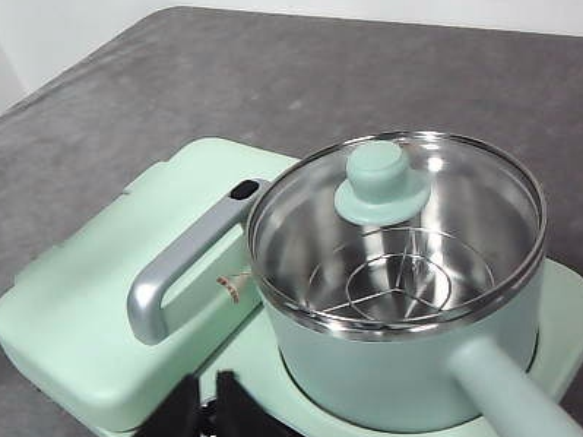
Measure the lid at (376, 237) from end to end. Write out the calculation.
Actual size ≈ 15.3 cm
Opposite edges: (251, 264), (543, 203)
Size in the image = √((543 − 251)² + (264 − 203)²) = 298 px
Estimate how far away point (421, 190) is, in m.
0.342
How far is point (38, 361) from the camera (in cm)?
44.4
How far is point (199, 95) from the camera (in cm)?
84.7
